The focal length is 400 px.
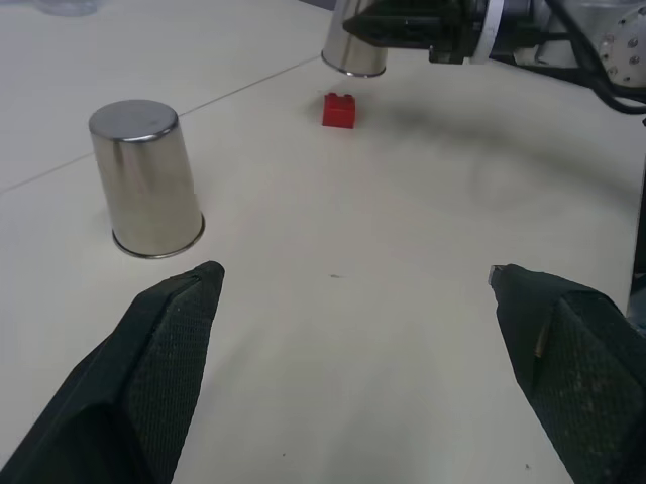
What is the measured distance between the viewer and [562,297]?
0.072 m

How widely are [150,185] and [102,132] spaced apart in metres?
0.035

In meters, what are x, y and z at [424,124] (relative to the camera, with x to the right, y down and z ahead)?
(0.104, -0.122, 0.406)

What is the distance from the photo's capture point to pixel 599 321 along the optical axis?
0.217ft

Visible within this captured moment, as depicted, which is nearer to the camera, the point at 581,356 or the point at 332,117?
the point at 581,356

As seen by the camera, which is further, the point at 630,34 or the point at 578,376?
the point at 630,34

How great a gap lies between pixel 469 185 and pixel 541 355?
0.285 meters

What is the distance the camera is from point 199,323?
0.283 ft

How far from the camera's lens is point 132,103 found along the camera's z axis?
0.226 meters

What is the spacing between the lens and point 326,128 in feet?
1.258

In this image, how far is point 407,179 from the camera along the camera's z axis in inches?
13.24

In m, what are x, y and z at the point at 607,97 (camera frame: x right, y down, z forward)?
(0.208, -0.107, 0.287)

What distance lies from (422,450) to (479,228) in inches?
7.16

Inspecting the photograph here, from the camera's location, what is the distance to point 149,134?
0.681 feet

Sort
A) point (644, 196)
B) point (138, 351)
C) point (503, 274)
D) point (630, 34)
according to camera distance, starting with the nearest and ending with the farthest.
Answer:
point (138, 351), point (503, 274), point (630, 34), point (644, 196)

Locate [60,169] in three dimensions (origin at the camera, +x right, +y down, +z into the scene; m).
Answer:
(-0.199, -0.056, 0.297)

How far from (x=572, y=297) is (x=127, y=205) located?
22.3 centimetres

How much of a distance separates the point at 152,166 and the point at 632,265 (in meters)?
0.338

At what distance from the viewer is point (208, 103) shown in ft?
1.301

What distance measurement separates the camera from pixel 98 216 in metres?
0.271

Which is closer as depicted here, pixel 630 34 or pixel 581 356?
pixel 581 356

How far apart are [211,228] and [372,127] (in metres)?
0.203

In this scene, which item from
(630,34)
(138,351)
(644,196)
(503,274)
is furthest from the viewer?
(644,196)
